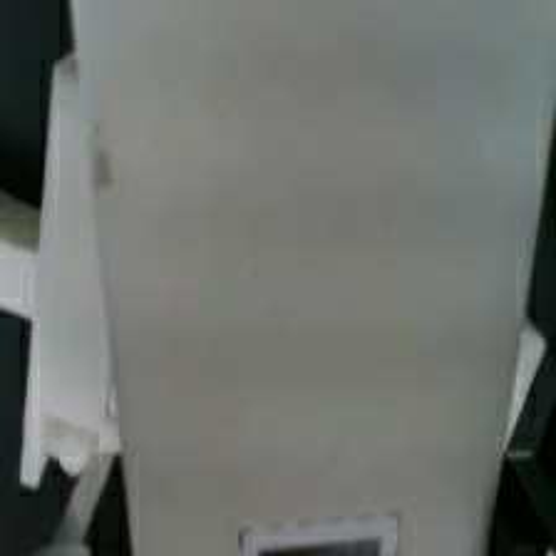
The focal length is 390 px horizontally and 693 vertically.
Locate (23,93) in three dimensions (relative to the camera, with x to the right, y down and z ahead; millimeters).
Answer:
(-130, -51, 197)

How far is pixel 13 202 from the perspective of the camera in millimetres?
199

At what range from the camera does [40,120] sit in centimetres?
20.1

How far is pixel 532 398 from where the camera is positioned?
278 mm

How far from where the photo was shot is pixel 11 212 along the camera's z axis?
0.635 ft

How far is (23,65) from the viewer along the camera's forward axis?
0.195 meters

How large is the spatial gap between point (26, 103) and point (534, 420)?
34.0cm

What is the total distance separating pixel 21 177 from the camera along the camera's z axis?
0.673ft

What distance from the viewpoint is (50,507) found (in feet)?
0.815

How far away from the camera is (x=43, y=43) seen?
7.61 inches

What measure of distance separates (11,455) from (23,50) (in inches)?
5.39

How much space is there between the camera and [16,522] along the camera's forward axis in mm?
249

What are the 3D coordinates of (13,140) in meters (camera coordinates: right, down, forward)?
(-0.138, -0.038, 0.201)

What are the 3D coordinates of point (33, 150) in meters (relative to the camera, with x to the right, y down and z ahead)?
(-0.128, -0.036, 0.203)
